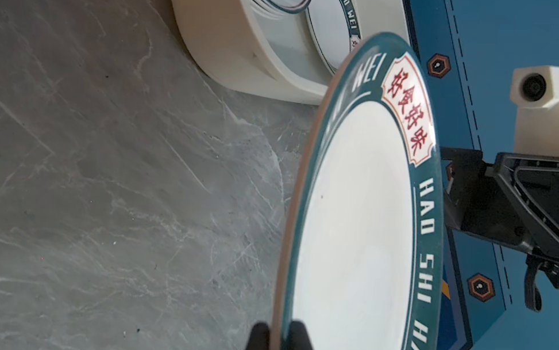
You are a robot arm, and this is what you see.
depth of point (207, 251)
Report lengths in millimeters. 323 mm.
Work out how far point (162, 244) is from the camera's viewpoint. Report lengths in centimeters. 28.6 cm.
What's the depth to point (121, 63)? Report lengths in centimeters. 26.9 cm.
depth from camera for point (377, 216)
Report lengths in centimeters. 18.6 cm.
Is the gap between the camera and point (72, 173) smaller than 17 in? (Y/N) Y.
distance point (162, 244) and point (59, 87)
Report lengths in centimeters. 12.1 cm.
